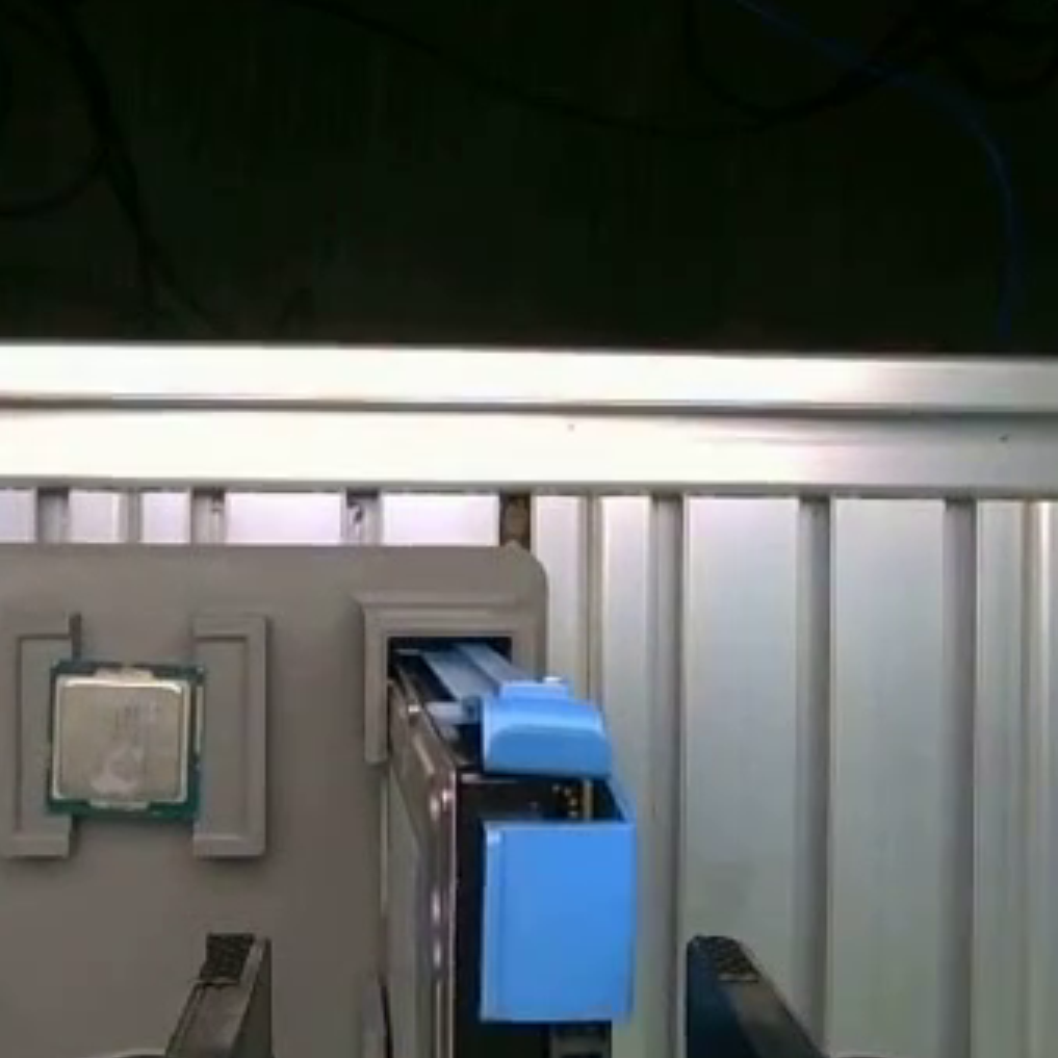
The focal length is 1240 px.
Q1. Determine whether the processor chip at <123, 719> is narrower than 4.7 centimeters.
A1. yes

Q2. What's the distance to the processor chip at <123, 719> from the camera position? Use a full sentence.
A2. From the viewpoint of this photo, the processor chip at <123, 719> is 29.7 centimeters away.

